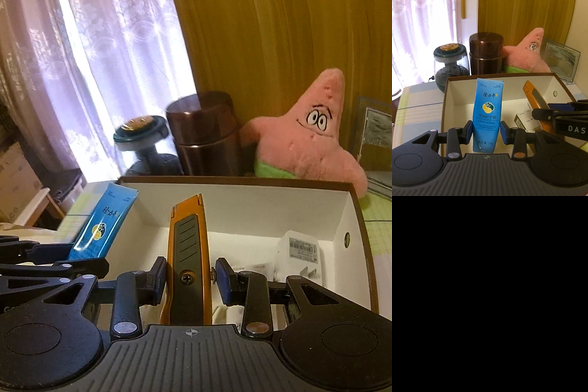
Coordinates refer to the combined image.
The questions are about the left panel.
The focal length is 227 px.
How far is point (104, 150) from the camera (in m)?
1.505
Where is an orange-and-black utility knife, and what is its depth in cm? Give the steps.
Position in the image: (189, 256)
Edge pixels: (166, 260), (209, 260)
Size in the image = 209 - 166 = 43 px
True size ≈ 2.6 cm
Distance = focal length × true size / size in the image = 227 × 2.6 / 43 = 13.7 cm
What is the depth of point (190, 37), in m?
0.302
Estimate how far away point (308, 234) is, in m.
0.309
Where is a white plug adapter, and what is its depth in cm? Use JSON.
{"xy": [298, 256], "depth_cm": 25.9}
